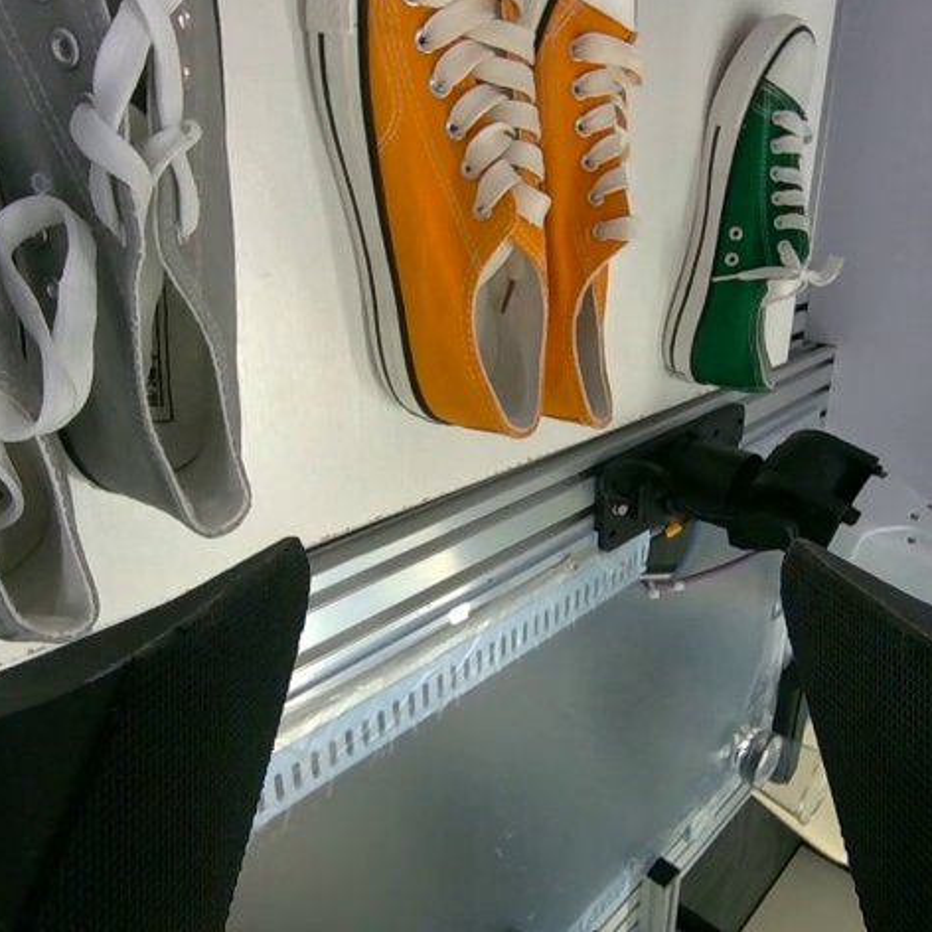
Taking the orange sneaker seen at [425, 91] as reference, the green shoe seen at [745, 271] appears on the right side in the photo.
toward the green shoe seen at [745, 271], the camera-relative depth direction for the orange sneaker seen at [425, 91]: farther
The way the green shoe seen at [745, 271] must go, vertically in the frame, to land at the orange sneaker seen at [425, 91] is up.
